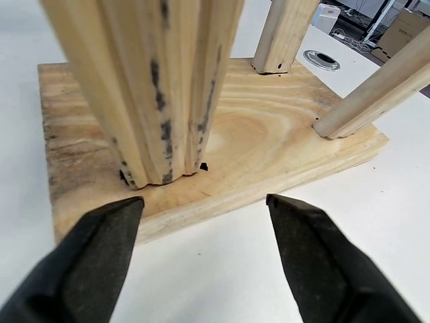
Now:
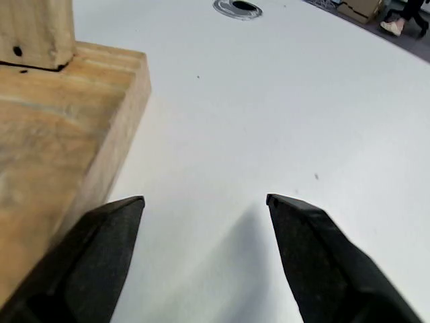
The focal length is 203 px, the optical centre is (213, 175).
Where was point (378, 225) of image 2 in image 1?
out of view
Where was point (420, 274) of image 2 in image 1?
out of view
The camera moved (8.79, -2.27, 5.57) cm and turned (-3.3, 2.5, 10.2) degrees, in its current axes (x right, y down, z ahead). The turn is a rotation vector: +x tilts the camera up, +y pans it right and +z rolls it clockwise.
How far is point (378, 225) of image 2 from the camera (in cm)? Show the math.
Same point in image 1: out of view, so can't triangulate
Depth by eye ≈ 13.0 cm
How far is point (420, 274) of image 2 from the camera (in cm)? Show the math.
Same point in image 1: out of view, so can't triangulate
Depth by eye ≈ 11.6 cm
